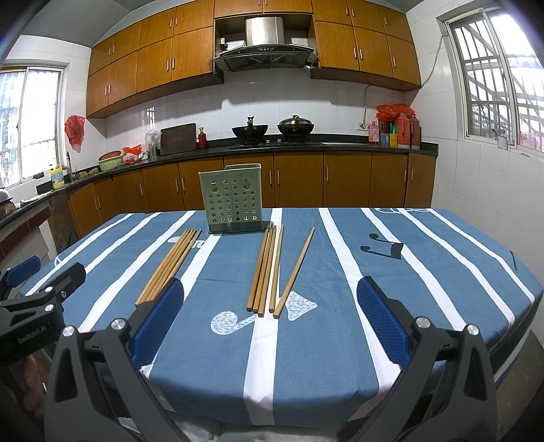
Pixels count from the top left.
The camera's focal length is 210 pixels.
The camera sees the point at (373, 248) at a depth of 14.5 inches.
The distance from the camera to the point at (328, 378) is 6.0 inches.
A string stretched from the point at (328, 378) to the point at (222, 132) would measure 83.8 inches.
The point at (291, 194) and the point at (255, 254) sit about 49.9 inches from each other.
Checking the point at (291, 194) against the point at (226, 366), the farther from the camera turns out to be the point at (291, 194).
The 3D distance between the point at (373, 248) and the point at (303, 376) comes to 11.2 inches.
The distance between the camera and the point at (303, 376) comes out to 6.2 inches.
The estimated depth of the point at (255, 254) from the camera is 14.9 inches.
